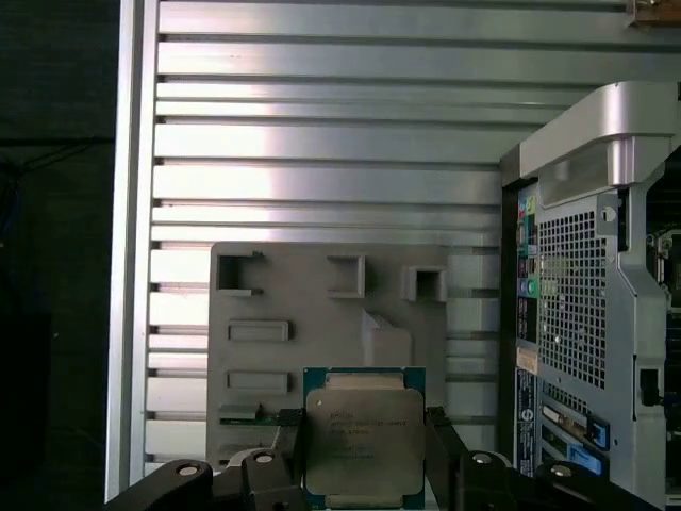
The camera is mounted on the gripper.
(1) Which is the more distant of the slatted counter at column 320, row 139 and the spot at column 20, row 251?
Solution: the spot at column 20, row 251
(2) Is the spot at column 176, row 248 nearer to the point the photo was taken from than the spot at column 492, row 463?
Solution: nope
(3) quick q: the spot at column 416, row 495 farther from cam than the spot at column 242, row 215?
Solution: nope
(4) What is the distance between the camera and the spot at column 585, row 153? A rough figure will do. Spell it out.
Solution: twenty-six centimetres
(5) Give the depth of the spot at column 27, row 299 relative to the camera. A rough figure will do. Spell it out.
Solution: one hundred twenty-four centimetres
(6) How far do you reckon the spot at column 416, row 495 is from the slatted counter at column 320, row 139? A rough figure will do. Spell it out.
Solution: thirty-two centimetres
